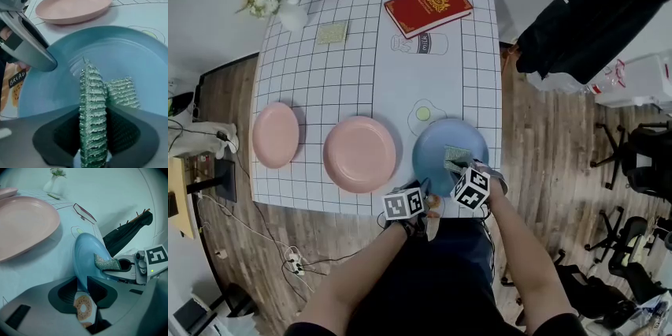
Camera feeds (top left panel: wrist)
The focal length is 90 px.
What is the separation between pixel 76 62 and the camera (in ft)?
0.515

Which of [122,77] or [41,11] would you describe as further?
[41,11]

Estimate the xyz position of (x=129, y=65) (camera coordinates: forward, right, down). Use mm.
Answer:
(142, 76, -29)

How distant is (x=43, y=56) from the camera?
0.367 ft

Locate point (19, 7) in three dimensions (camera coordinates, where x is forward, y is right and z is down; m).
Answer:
(0.101, -0.107, -0.110)

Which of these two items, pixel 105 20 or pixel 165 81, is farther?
pixel 105 20

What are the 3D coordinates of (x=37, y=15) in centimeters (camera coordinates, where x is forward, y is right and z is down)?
(19.7, -13.4, -17.7)

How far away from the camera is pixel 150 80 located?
0.418ft

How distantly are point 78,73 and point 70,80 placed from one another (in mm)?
16

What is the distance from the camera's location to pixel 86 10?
21.8 cm

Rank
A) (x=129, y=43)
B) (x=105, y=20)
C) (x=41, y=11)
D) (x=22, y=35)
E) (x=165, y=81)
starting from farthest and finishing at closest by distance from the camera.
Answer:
(x=41, y=11) → (x=105, y=20) → (x=129, y=43) → (x=165, y=81) → (x=22, y=35)

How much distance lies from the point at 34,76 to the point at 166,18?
0.385m

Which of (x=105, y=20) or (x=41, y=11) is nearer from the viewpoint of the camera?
(x=105, y=20)

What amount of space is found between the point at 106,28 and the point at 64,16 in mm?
158

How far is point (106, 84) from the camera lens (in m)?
0.125

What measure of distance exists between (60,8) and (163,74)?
34.2 cm

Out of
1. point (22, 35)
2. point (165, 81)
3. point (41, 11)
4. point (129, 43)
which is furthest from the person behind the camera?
point (41, 11)

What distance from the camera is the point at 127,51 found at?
0.147m

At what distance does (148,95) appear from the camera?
0.403 ft

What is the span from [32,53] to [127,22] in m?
0.230

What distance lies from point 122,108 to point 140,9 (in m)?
0.317

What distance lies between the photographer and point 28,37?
92 mm

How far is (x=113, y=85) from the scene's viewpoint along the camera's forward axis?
12.6 centimetres
